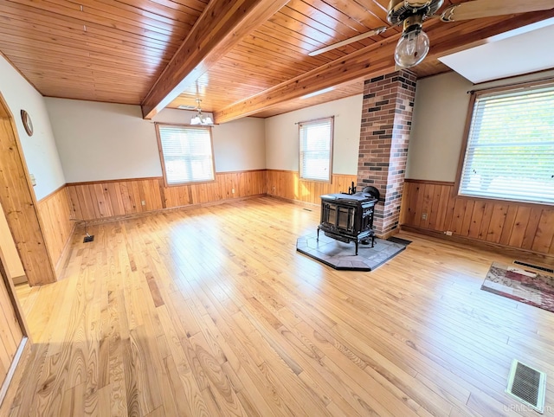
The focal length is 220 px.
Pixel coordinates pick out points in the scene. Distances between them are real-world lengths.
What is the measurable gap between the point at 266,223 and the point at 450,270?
9.98 feet

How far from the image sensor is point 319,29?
2061 millimetres

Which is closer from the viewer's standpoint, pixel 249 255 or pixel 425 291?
pixel 425 291

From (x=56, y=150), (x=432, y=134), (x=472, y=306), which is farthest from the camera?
(x=56, y=150)

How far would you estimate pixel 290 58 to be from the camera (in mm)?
2650

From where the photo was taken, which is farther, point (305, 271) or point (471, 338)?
point (305, 271)

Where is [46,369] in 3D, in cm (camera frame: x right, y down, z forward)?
(-159, 111, 149)

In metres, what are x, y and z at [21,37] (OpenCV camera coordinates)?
(-2.41, -1.61, 2.04)

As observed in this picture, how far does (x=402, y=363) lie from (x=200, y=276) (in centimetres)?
212

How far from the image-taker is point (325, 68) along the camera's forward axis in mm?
2898

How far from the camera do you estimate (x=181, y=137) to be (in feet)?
18.2

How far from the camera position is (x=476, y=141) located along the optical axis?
3078mm

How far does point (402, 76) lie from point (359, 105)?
130cm

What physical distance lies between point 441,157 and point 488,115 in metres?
0.71

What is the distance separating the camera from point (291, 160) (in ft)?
20.2

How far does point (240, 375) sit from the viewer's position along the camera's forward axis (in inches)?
56.3

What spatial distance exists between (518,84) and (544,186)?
1.29m

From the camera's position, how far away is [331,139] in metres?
4.89

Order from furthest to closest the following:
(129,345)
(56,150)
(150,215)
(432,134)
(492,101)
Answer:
1. (150,215)
2. (56,150)
3. (432,134)
4. (492,101)
5. (129,345)

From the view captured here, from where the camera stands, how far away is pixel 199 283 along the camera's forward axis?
2.46 m

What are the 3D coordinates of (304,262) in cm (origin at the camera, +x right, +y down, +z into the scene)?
(36, 72, 288)

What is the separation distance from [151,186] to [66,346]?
165 inches
